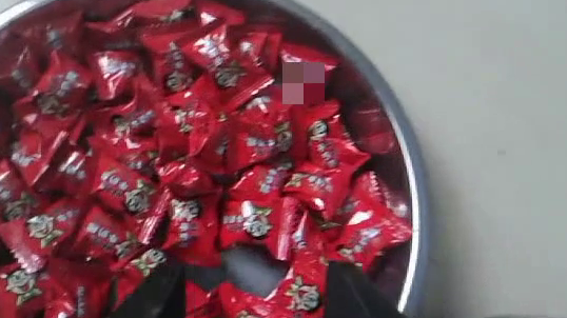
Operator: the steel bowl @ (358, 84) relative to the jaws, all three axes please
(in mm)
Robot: right 50 mm; up 18 mm; forward 147 mm
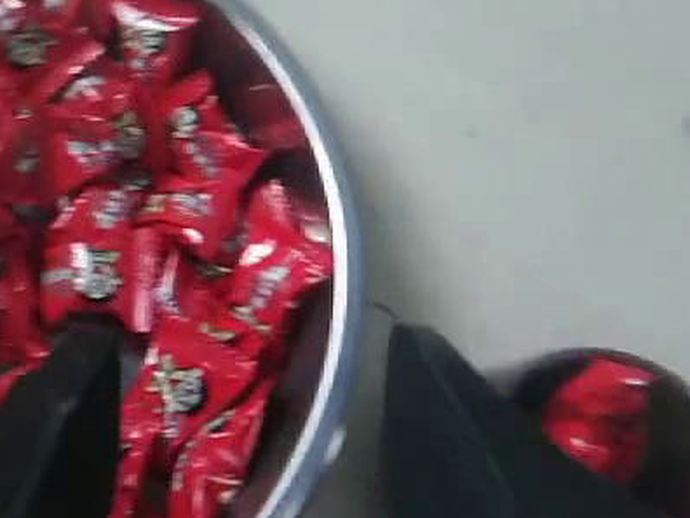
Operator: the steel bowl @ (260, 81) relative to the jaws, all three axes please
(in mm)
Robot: right 2 mm; up 1 mm; forward 154 mm
